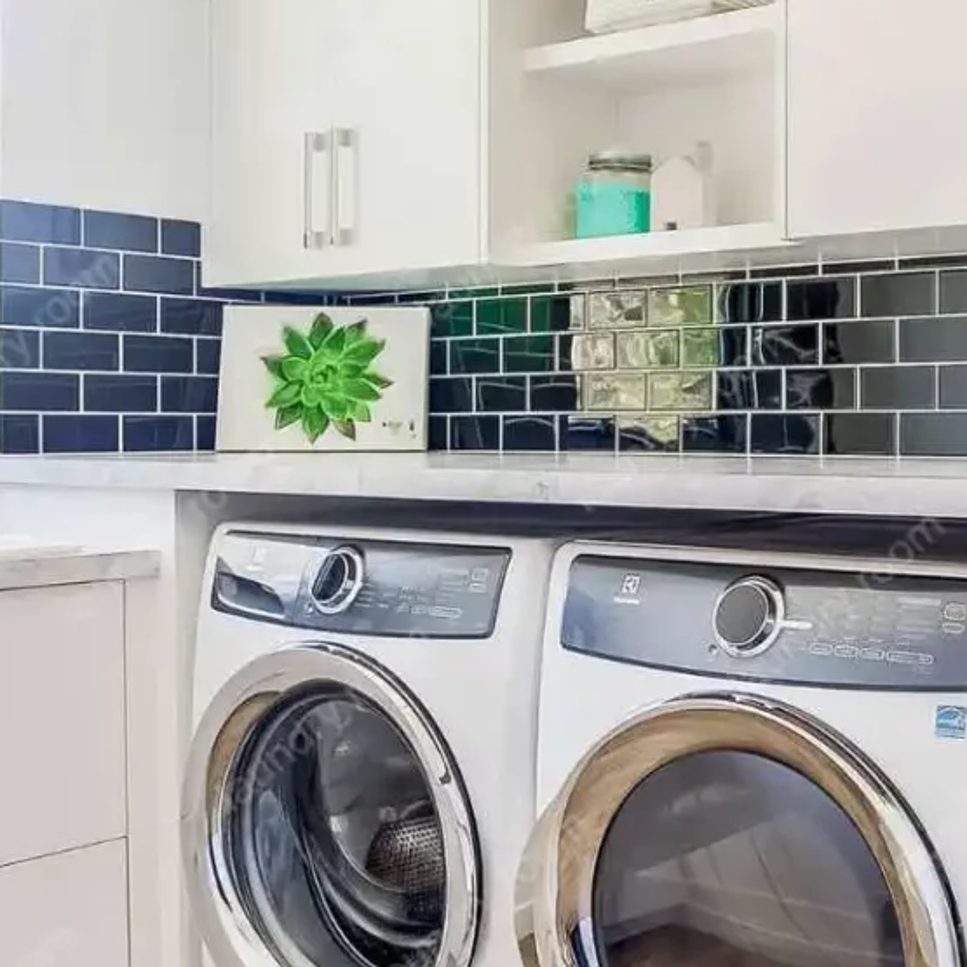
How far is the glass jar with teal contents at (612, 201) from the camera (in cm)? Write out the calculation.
Opposite edges: (608, 152), (608, 238)
Real span ≈ 13.4 cm
Apparent span = 238 − 152 = 86 px
Focal length ≈ 1690 px
Distance = focal length × real span / apparent span = 1690 × 13.4 / 86 = 263.3 cm
